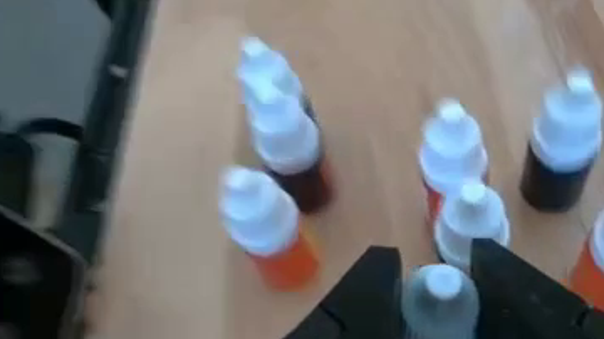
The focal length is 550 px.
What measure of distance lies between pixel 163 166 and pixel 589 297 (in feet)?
0.48

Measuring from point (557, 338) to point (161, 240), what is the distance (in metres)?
0.14

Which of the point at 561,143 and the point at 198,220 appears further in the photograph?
the point at 198,220

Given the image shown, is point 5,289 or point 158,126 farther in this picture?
point 158,126

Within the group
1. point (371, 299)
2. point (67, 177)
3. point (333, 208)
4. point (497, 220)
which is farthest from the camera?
point (67, 177)

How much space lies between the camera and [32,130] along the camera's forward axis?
203 mm

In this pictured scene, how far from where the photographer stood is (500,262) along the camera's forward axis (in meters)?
0.09

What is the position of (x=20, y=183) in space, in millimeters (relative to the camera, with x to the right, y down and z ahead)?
(-85, 4, 180)

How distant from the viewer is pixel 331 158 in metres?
0.19

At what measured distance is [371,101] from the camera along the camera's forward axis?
0.20 metres

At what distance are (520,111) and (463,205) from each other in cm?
8.1

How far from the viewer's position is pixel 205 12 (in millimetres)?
247

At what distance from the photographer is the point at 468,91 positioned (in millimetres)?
189

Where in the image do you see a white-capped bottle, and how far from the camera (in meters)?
[437,324], 0.088 meters

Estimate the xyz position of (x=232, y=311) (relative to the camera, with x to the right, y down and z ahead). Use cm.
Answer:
(-2.0, 4.2, 16.5)

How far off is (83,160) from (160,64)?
0.05m

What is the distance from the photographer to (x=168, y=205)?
192 millimetres

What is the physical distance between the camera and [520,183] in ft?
0.53
